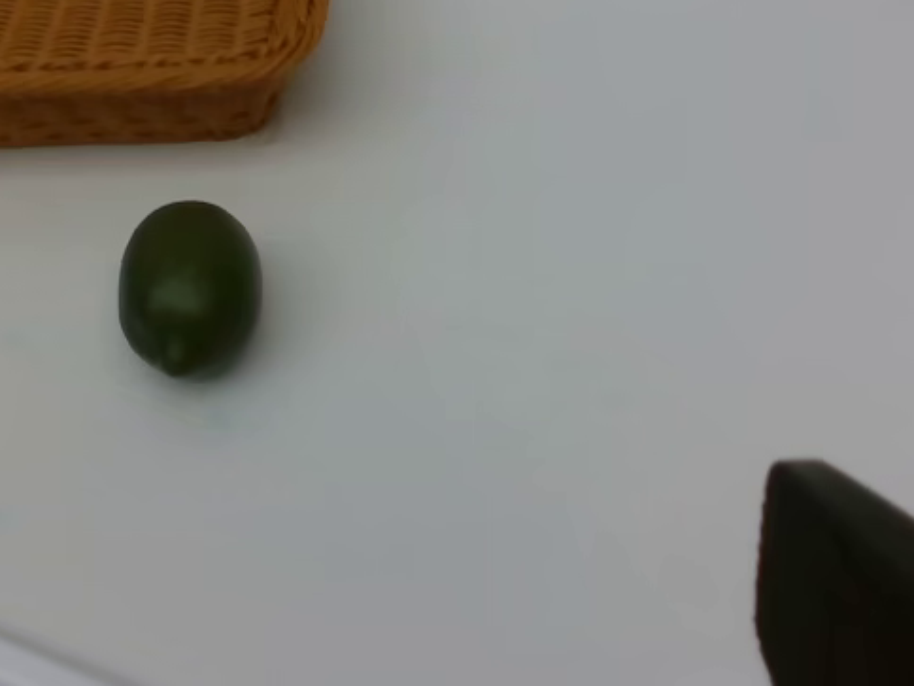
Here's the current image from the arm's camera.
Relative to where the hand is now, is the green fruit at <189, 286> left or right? Left, I think.
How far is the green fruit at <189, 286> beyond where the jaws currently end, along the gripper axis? 0.279m in the pointing direction.
